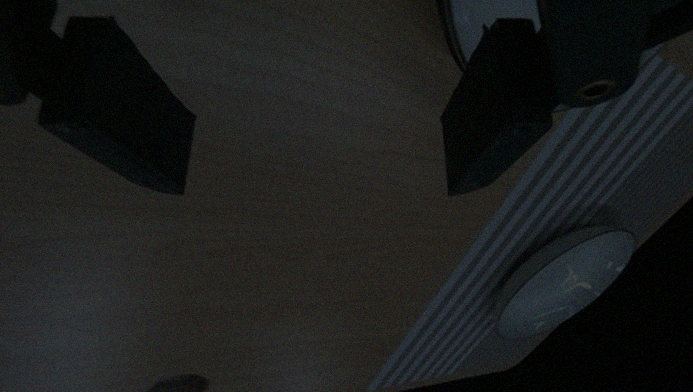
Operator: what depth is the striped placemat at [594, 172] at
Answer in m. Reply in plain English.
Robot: The camera is separated from the striped placemat at [594, 172] by 0.330 m.
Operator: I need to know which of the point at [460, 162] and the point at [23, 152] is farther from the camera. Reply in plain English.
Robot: When the point at [460, 162] and the point at [23, 152] are compared by camera distance, the farther is the point at [23, 152].
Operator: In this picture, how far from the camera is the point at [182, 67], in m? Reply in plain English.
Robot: The depth of the point at [182, 67] is 0.158 m.
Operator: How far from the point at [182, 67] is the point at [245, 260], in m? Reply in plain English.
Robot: In the real scene, the point at [245, 260] and the point at [182, 67] are separated by 0.131 m, point to point.
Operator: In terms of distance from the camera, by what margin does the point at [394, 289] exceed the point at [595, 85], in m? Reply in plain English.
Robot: Subtracting the depth of the point at [595, 85] from that of the point at [394, 289] gives 0.265 m.
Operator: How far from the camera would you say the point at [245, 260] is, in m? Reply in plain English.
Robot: By my estimate, the point at [245, 260] is 0.241 m from the camera.
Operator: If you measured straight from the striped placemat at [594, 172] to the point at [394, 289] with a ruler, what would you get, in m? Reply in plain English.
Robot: The distance of the striped placemat at [594, 172] from the point at [394, 289] is about 0.217 m.
